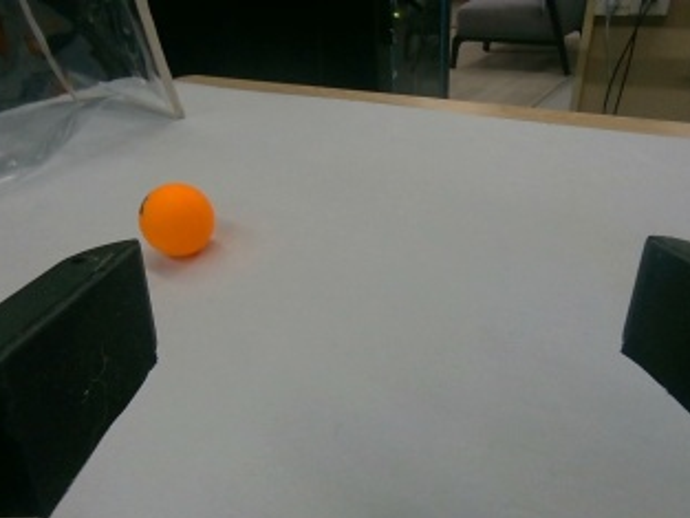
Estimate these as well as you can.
Operator: How much jaw opening does the ball require (centimetres)? Reply in plain English.
Robot: The ball measures 4 centimetres across.
Operator: Say which is nearer to the lens: the bag or the ball. Reply in plain English.
Robot: Of the bag and the ball, the lower depth value goes to the ball.
Operator: Give me the direct distance from the bag @ (20, 100) to the ball @ (177, 219). Measure in centimetres. Reply in plain English.
Robot: The actual distance between the bag and the ball is close to 24 centimetres.
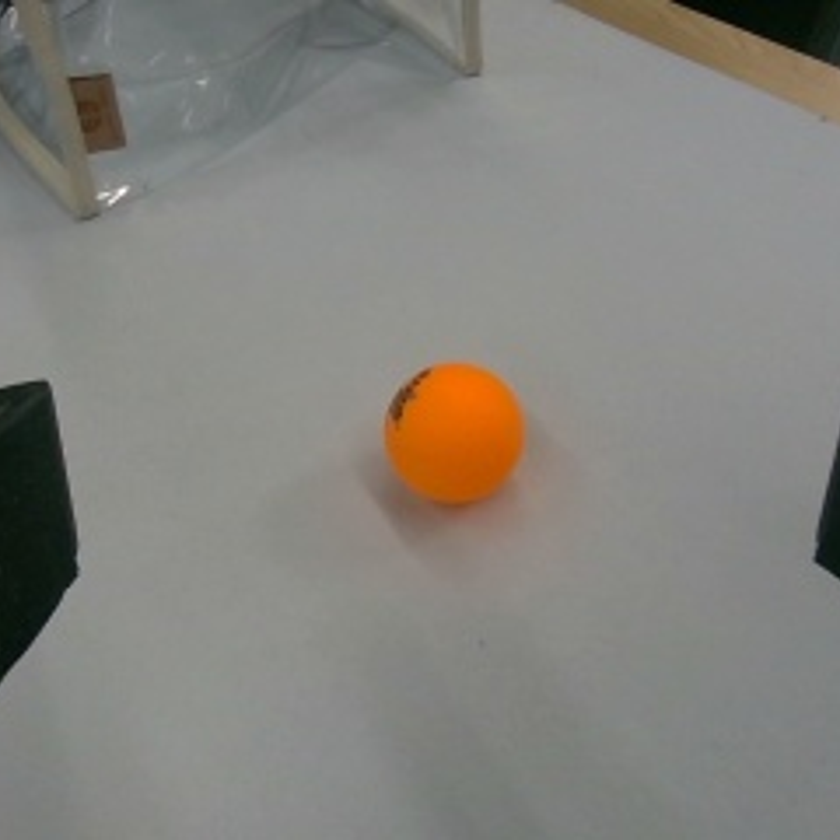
Operator: How much jaw opening does the orange ball require (centimetres)? Reply in plain English.
Robot: The orange ball measures 4 centimetres across.
